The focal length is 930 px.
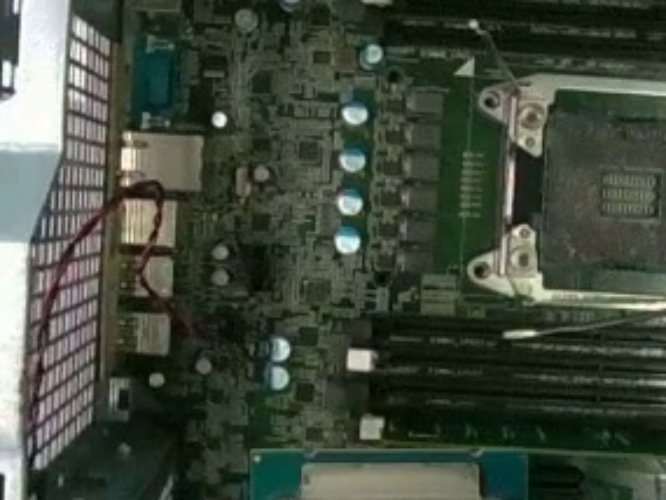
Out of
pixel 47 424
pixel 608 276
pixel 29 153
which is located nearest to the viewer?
pixel 29 153

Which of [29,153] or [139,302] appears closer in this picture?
[29,153]

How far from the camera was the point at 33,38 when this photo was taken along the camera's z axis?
16.7 centimetres

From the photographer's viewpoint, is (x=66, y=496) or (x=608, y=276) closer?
(x=66, y=496)

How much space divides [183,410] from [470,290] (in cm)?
10.3

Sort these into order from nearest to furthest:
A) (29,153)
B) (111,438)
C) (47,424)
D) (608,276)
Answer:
1. (29,153)
2. (47,424)
3. (111,438)
4. (608,276)

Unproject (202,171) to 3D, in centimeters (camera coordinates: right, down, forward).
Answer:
(-4.3, -2.6, 30.5)

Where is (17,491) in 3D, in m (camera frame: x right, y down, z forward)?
(-0.053, 0.041, 0.157)

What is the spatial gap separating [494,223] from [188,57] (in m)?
0.115

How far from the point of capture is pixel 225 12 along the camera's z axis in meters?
0.303

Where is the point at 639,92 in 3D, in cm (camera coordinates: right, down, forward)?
(10.1, -5.2, 30.3)

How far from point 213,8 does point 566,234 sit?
0.138 meters

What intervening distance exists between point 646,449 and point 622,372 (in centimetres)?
2.6

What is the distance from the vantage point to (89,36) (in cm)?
24.4

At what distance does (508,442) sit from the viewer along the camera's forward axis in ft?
0.980

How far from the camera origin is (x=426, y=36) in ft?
0.989

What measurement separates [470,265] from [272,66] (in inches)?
3.65

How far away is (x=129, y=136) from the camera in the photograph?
0.278 meters

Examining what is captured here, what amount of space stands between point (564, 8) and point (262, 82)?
0.102 m

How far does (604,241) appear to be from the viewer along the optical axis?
0.304 meters

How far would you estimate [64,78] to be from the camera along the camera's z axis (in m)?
0.168

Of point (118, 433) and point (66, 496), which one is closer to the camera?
point (66, 496)

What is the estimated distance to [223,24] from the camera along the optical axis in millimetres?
303
